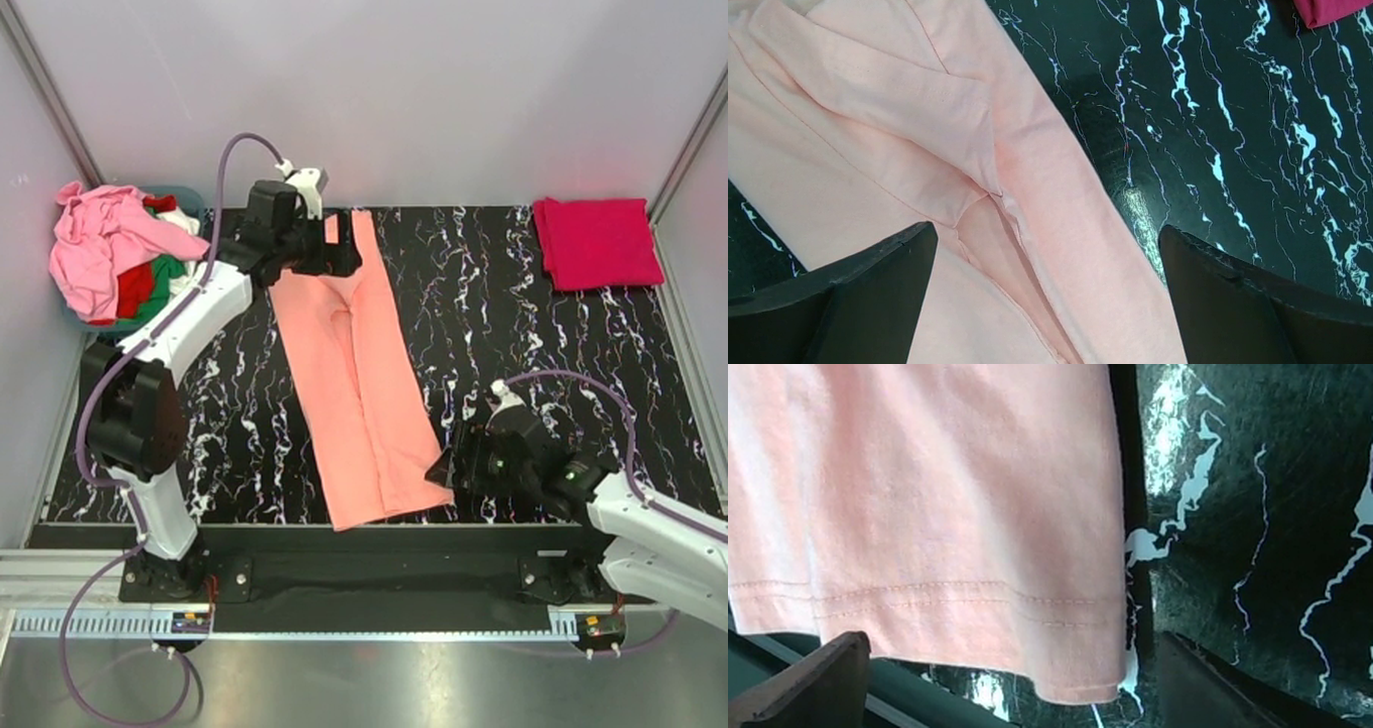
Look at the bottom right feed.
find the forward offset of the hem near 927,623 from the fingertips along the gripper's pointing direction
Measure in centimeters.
3.9 centimeters

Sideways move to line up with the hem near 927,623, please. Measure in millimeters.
Left: 29 millimeters

